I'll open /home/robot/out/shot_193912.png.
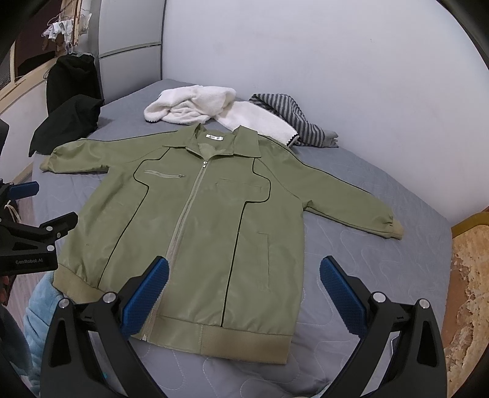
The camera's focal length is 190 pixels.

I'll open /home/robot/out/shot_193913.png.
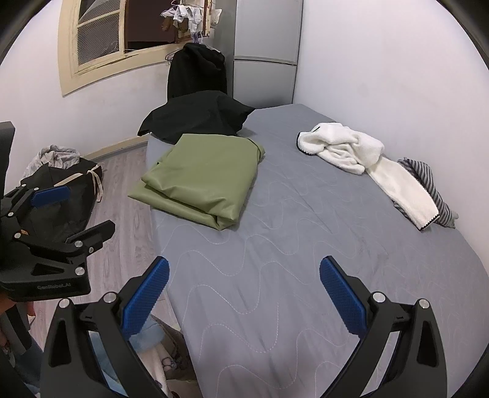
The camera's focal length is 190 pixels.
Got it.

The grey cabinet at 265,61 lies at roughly 101.4 cm from the camera.
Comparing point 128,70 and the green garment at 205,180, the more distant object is point 128,70.
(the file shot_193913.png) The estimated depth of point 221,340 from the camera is 23.5 cm.
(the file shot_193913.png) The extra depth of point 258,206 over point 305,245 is 8.1 cm.
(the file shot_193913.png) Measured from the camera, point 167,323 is 59.2 cm away.
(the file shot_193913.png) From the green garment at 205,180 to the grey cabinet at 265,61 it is 110.0 cm.
